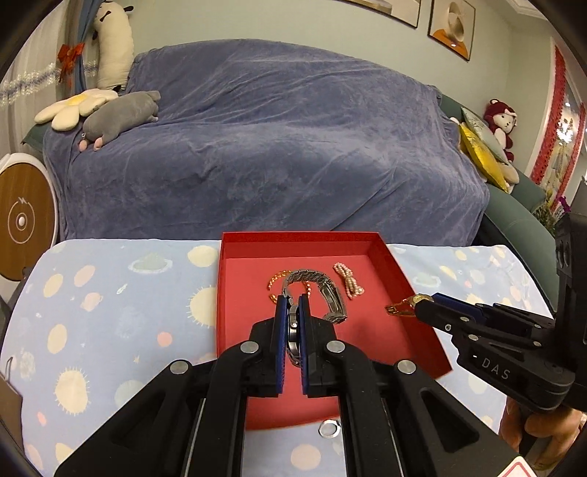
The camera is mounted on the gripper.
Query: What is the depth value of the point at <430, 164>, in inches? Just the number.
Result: 34.7
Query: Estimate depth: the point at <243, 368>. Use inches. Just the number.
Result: 2.8
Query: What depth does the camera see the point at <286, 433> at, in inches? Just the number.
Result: 6.6
